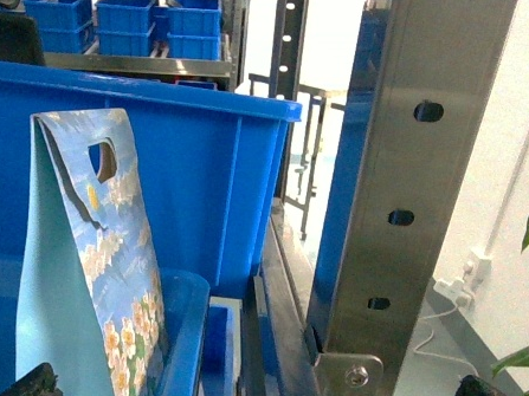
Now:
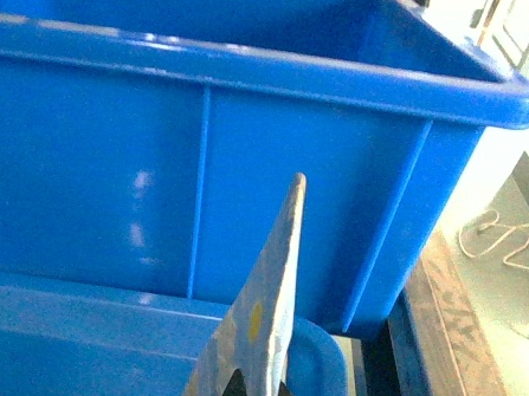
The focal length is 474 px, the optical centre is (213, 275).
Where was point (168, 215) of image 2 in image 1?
hidden
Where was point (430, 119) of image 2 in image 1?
[239, 116]
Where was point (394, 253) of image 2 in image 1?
[240, 218]
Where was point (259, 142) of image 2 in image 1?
[142, 137]
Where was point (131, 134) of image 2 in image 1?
hidden
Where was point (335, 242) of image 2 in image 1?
[199, 210]
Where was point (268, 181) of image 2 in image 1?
[149, 164]
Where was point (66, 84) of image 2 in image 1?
[18, 100]
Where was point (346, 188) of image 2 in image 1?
[200, 169]
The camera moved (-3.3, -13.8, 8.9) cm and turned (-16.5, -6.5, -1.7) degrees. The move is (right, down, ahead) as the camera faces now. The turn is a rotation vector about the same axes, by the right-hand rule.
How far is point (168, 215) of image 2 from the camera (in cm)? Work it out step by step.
Same point in image 1: hidden, so can't triangulate
Depth by eye: about 25.5 cm
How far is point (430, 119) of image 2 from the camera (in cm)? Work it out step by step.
Same point in image 1: (239, 116)
Lens distortion: small
Corrected for the turn = (239, 116) rotated by (16.5, 6.5, 1.7) degrees = (310, -60)
Shift in y = -60 - 119 = -179 px
Pixels from centre = -60 - 275 = -335 px
Depth = (focal length * move down - pixels from centre * move ahead) / shift = (474 * (-13.8) - (-335) * 8.9) / (-179) = (-6541.2 - (-2981.5)) / (-179) = -3559.7 / (-179) = 19.9 cm
